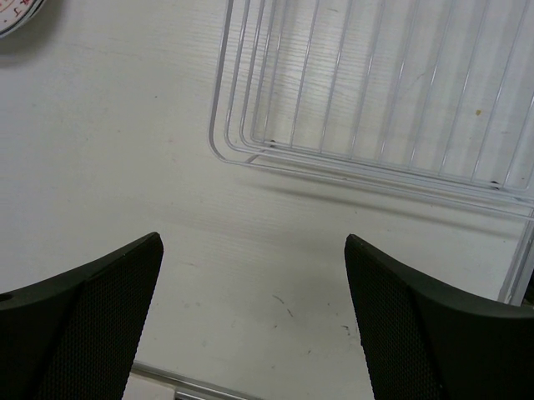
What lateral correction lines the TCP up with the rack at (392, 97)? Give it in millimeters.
right 134 millimeters
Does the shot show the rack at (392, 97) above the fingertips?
yes
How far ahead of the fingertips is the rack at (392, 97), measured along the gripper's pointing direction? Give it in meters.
around 0.22 meters
